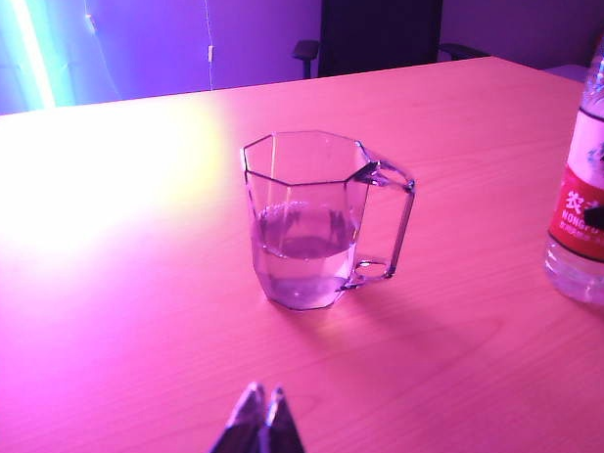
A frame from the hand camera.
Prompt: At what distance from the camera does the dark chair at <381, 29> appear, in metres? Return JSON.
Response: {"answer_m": 1.799}

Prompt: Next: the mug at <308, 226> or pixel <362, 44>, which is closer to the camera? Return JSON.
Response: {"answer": "mug at <308, 226>"}

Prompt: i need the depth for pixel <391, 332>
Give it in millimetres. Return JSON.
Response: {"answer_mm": 293}

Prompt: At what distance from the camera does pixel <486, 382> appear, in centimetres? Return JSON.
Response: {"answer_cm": 26.1}

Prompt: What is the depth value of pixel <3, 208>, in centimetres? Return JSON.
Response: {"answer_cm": 42.1}

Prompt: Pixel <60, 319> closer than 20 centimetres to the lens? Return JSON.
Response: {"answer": false}

